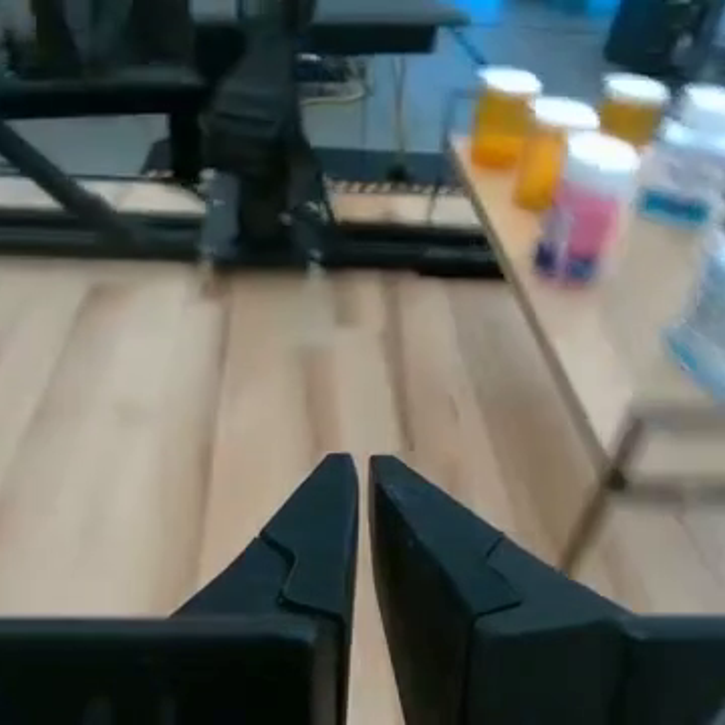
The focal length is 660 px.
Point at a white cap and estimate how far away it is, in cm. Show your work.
Position in the image: (603, 160)
Edges: (567, 159), (637, 167)
Apparent size = √((637 − 567)² + (167 − 159)²) = 70 px
Actual size ≈ 3.8 cm
Distance from the camera = focal length × actual size ÷ apparent size = 660 × 3.8 ÷ 70 = 35.8 cm
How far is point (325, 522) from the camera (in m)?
0.078
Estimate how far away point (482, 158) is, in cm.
52.0
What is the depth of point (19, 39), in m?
0.315
